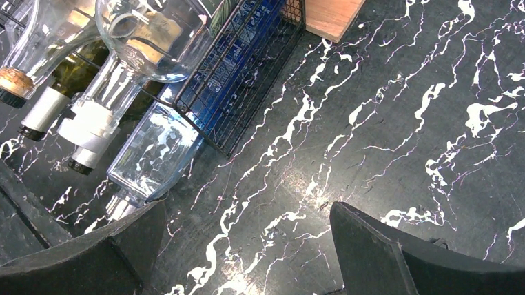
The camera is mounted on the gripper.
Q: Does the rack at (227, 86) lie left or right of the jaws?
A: Left
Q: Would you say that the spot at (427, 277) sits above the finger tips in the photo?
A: No
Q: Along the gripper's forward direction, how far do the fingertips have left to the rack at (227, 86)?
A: Around 20.4 centimeters
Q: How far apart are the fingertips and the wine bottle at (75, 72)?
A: Around 33.8 centimeters
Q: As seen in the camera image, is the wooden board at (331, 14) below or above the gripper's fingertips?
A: Above
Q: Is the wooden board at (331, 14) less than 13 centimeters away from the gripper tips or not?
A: No
